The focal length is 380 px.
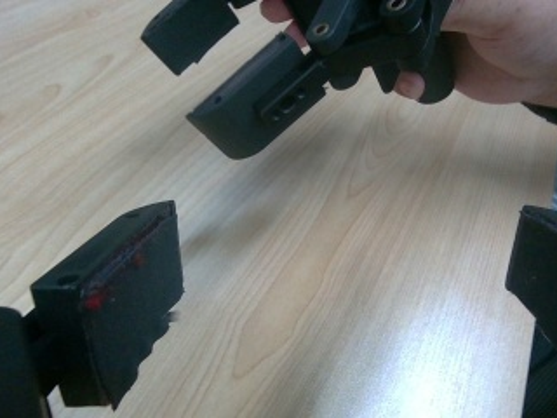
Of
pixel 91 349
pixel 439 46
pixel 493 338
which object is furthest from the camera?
pixel 493 338

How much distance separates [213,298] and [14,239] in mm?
110

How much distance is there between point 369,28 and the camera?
0.345 ft

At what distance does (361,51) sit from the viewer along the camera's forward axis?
106mm

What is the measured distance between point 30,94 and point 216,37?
0.566ft

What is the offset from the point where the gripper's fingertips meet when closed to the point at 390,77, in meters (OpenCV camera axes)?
(0.030, -0.065, 0.050)

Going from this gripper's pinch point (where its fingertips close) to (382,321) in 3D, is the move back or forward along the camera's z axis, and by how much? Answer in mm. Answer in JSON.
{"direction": "forward", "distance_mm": 82}

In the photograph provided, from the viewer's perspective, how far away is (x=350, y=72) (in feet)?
0.369

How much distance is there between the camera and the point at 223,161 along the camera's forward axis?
25.5 cm

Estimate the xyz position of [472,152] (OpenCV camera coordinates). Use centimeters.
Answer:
(15.1, -4.4, 28.2)

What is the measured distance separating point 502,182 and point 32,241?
0.301 meters

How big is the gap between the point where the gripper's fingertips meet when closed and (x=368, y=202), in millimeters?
137

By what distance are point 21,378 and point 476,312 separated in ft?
0.688

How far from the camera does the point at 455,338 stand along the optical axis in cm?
19.1

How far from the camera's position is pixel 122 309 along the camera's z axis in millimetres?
68

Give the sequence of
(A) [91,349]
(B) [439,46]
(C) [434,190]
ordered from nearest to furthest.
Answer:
(A) [91,349]
(B) [439,46]
(C) [434,190]

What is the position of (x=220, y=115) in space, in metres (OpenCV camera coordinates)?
(-0.017, -0.028, 0.114)

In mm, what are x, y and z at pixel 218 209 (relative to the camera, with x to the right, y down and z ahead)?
(-35, 1, 230)

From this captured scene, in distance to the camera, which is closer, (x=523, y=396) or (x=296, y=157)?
(x=523, y=396)

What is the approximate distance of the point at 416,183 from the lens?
257mm

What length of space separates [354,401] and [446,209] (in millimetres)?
139

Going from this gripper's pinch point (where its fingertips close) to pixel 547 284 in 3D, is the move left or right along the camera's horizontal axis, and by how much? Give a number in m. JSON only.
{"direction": "right", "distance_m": 0.039}

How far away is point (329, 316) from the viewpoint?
195 mm

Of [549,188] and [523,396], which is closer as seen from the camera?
[523,396]

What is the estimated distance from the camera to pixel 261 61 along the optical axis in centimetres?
11.0

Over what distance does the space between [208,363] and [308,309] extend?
0.182 ft

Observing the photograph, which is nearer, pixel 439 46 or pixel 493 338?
pixel 439 46
